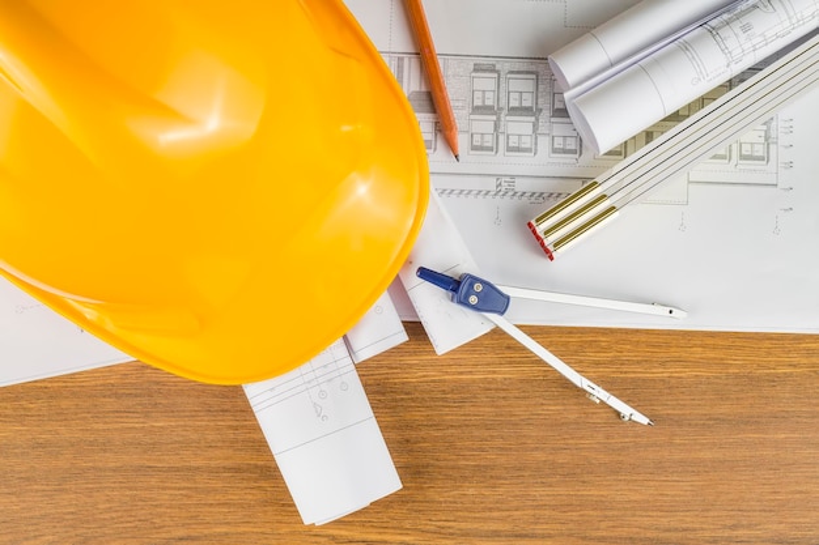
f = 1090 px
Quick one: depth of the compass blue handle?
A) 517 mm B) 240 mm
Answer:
A
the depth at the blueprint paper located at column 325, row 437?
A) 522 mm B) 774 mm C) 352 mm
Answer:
A
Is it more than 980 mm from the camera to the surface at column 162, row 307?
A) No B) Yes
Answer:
A
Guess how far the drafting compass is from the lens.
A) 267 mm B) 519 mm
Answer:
B
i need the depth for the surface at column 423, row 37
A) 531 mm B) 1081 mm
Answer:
A
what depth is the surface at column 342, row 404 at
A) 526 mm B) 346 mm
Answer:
A
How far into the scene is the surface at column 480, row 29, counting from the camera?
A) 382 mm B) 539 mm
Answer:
B
